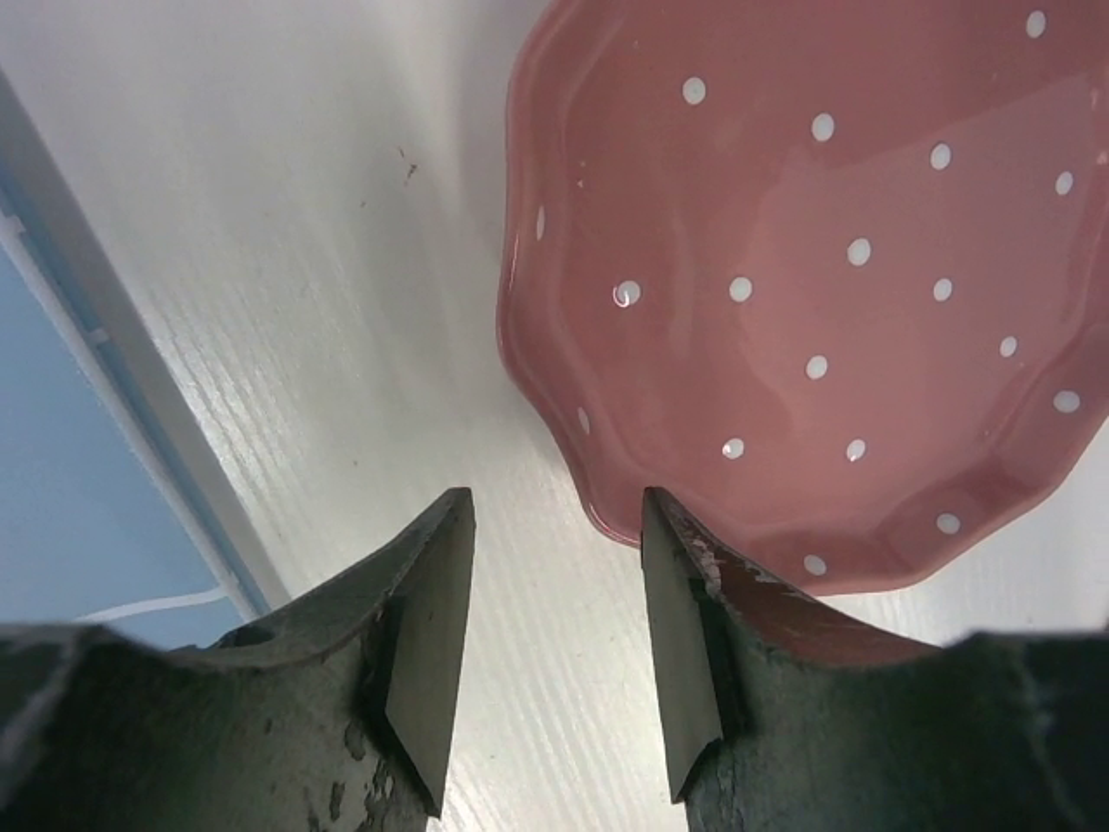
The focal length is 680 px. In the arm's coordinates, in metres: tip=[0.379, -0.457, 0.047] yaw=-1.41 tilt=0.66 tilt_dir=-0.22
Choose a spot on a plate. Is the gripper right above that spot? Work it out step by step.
Plate: pixel (806, 276)
Spot straight below the gripper: (530, 467)
Gap right in the image ~ 0.073 m
Gap up in the image ~ 0.046 m
Image right, in the arm's axes = (cos(yaw), sin(yaw)) = (cos(-1.41), sin(-1.41)) = (0.160, -0.987)
Image up, in the arm's axes = (-sin(yaw), cos(yaw)) = (0.987, 0.160)
Move = gap right * image right + gap up * image up = 0.073 * (0.160, -0.987) + 0.046 * (0.987, 0.160) = (0.057, -0.065) m
New position = tip + move = (0.379, -0.457) + (0.057, -0.065) = (0.436, -0.522) m
Distance to move = sqrt(0.057**2 + (-0.065)**2) = 0.086 m
Lined up (within 0.02 m)? 0.086 >= 0.02, so no
